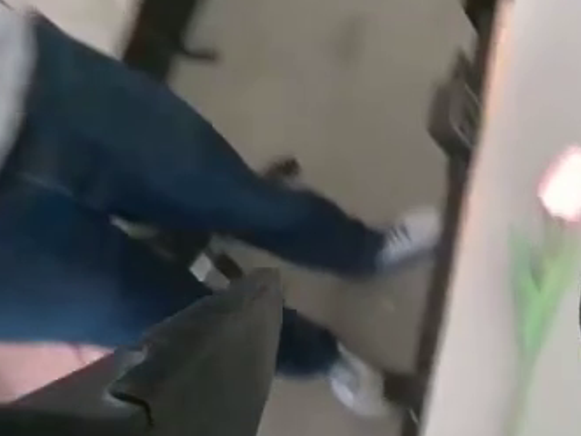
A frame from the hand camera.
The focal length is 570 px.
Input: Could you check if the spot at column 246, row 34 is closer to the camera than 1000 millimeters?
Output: No.
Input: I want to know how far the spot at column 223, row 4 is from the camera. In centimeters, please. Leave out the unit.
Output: 227.5
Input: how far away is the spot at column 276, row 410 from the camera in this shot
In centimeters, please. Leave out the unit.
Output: 143.0
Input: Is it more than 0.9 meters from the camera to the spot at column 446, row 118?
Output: No.
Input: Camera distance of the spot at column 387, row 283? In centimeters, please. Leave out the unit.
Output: 137.4
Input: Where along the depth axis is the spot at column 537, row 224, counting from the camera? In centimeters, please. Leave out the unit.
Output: 41.1
